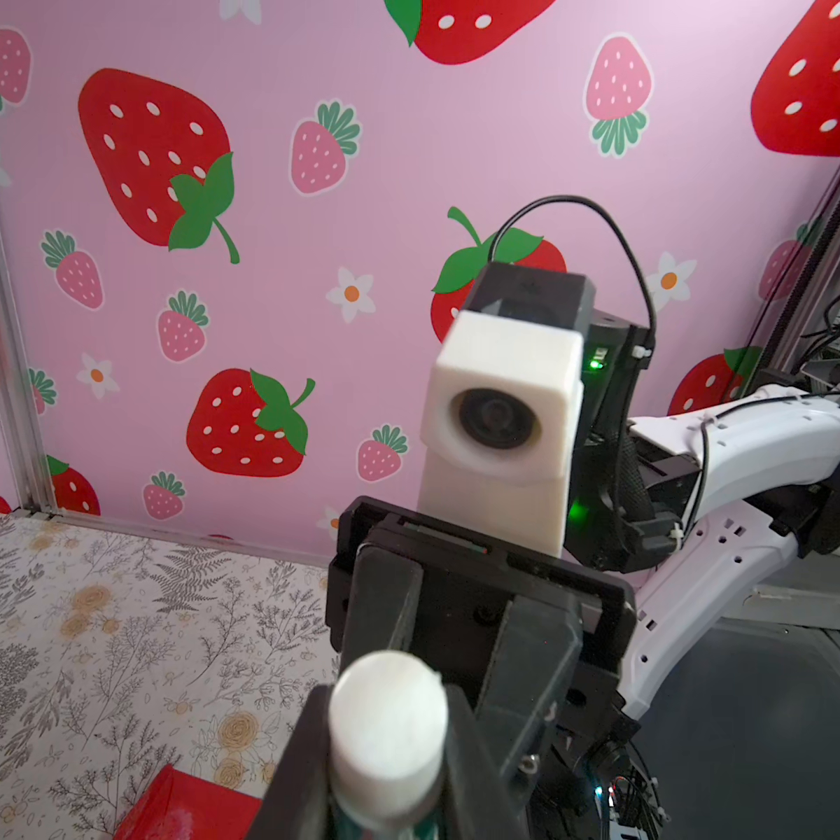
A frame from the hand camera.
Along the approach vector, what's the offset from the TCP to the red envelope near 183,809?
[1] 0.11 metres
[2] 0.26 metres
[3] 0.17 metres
3
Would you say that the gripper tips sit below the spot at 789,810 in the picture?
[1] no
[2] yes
1
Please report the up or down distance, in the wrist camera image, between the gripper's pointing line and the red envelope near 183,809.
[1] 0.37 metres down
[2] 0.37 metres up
1
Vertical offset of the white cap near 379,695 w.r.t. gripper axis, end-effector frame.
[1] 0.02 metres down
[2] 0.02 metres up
2
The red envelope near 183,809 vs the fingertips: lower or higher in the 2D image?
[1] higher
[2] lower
2
